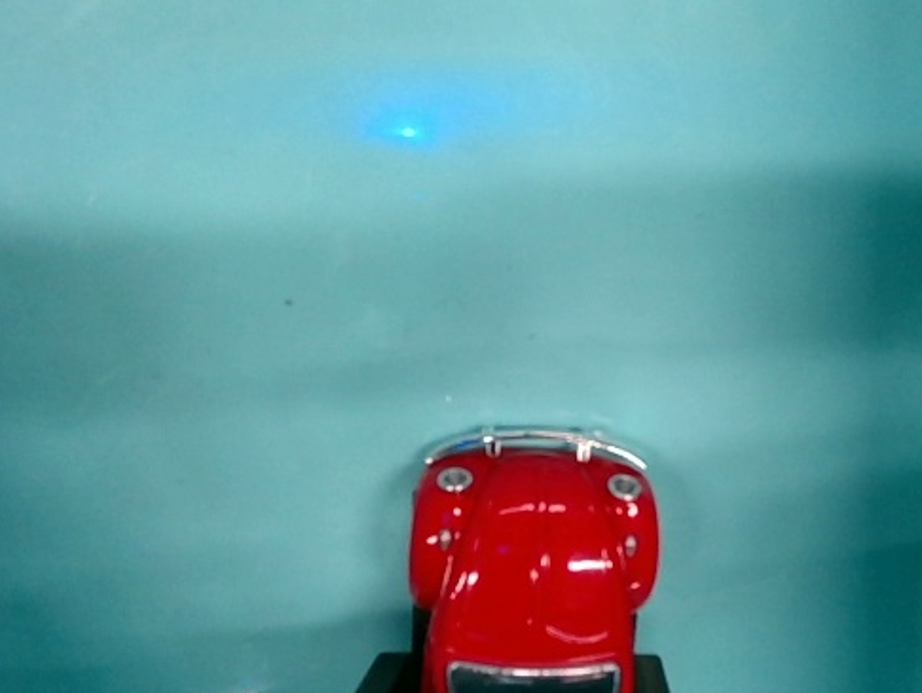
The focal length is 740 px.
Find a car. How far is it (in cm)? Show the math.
Location: (534, 538)
Edges: (421, 653), (632, 657)
Size in pixels = √((632 − 421)² + (657 − 653)²) = 211 px
True size ≈ 3.5 cm
Distance = focal length × true size / size in pixels = 740 × 3.5 / 211 = 12.3 cm
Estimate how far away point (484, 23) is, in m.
0.12
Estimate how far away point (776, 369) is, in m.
0.15
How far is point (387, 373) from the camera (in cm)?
13.8
